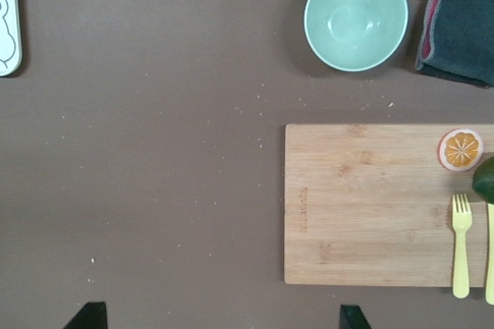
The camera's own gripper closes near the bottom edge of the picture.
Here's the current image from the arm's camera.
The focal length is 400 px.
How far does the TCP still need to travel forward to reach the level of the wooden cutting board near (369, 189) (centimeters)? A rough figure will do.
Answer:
38
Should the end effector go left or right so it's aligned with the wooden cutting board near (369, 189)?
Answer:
right
